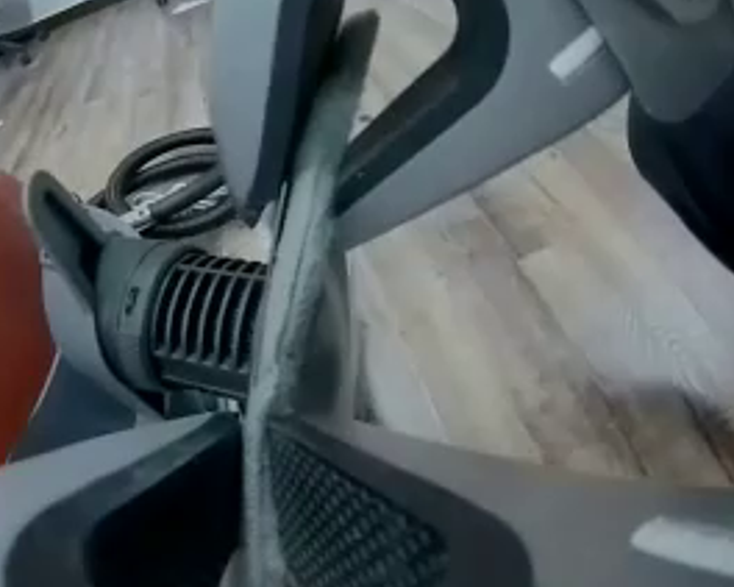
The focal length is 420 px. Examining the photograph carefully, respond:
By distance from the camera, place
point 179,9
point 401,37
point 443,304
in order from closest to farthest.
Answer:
1. point 443,304
2. point 401,37
3. point 179,9

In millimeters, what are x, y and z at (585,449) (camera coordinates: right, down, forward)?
(252, 179, 483)

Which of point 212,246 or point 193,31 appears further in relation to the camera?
point 193,31

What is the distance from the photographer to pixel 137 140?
2.927 ft

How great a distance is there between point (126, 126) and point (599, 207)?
110.0cm

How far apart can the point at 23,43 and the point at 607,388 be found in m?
2.90

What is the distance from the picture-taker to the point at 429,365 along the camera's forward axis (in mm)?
546

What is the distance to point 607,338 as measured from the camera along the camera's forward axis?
55.6cm

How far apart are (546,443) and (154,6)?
225.7 centimetres

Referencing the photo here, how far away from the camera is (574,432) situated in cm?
49.4

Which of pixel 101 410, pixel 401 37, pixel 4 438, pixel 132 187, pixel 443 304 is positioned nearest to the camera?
pixel 4 438

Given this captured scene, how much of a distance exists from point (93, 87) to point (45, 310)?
4.786ft

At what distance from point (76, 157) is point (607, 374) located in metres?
1.20

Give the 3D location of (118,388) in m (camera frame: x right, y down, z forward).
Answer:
(-0.095, 0.041, 0.148)

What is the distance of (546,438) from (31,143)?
4.706 ft

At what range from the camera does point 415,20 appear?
1.14 m

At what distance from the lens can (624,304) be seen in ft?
1.91

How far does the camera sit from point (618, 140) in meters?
0.78

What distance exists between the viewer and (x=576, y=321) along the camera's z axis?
0.57 metres

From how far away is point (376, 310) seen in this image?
59.4 cm

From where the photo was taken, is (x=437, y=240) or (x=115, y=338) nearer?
(x=115, y=338)

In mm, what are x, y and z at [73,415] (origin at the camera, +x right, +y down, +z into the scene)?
(-114, 55, 144)

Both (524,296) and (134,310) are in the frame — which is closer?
(134,310)
